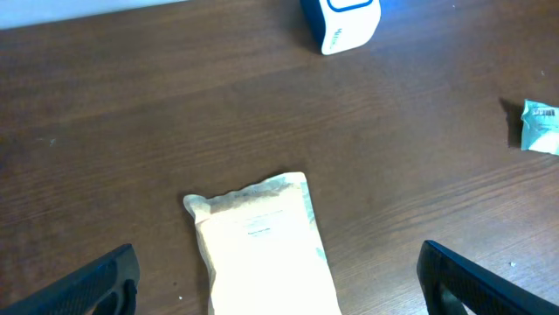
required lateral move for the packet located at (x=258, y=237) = left
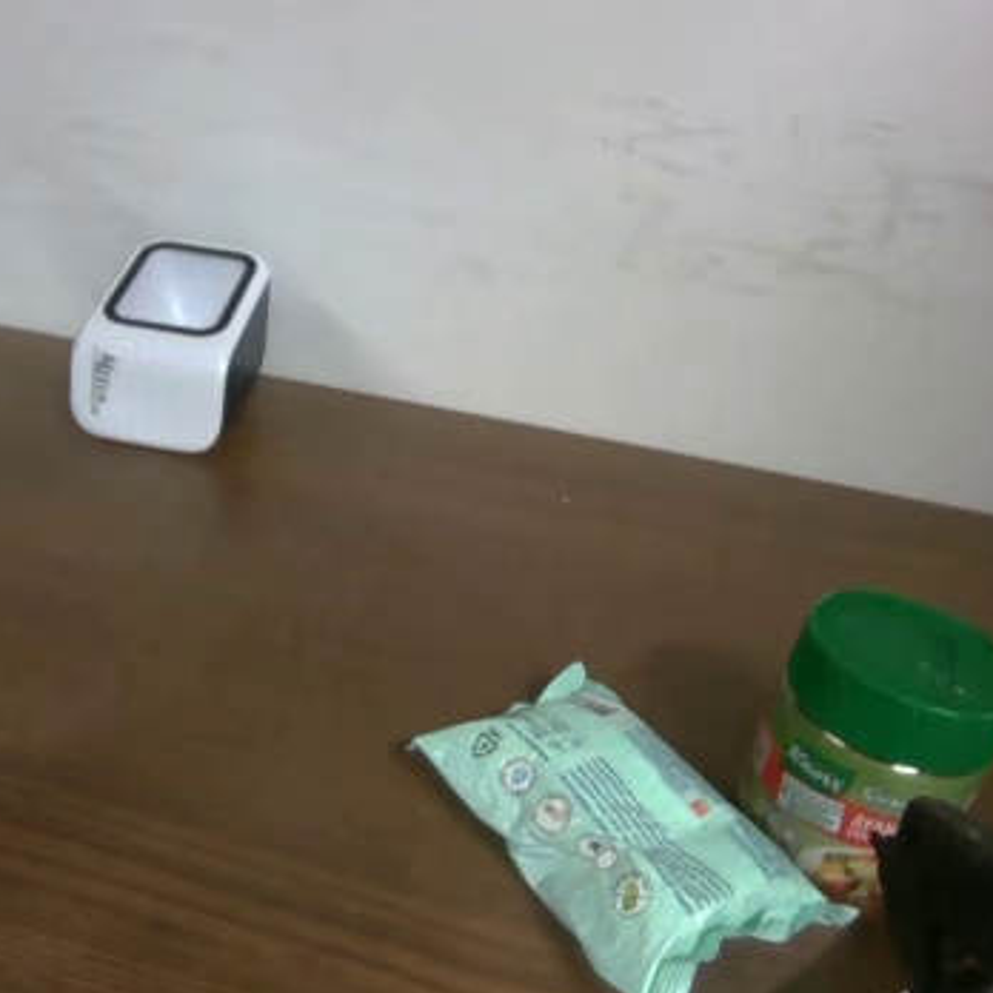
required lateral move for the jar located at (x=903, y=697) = right
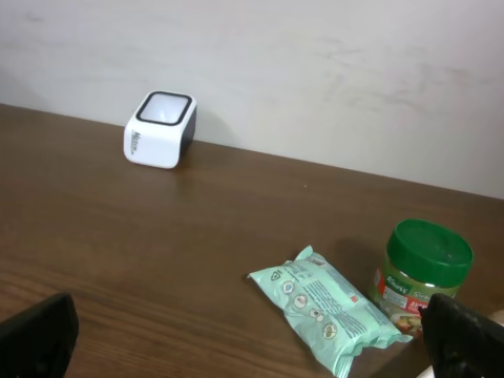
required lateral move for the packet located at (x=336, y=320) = right
